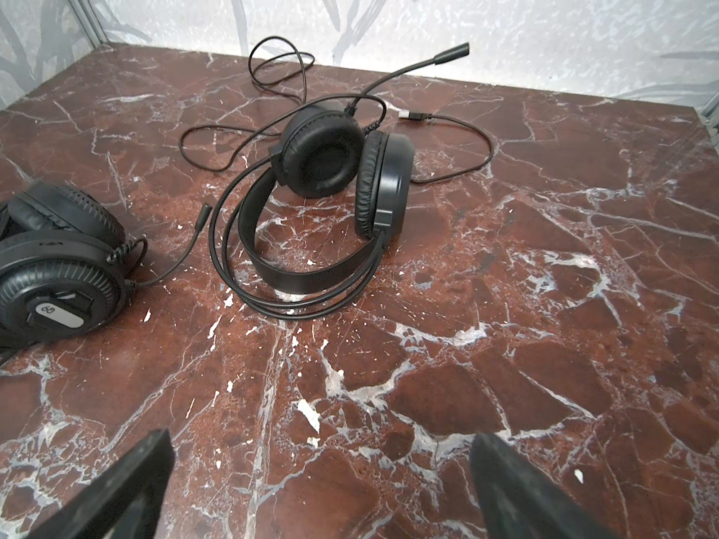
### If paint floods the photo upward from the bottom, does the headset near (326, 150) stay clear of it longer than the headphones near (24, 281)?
yes

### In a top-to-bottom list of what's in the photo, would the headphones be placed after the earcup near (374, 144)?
yes

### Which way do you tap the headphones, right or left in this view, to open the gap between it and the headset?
left

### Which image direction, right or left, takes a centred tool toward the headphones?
left

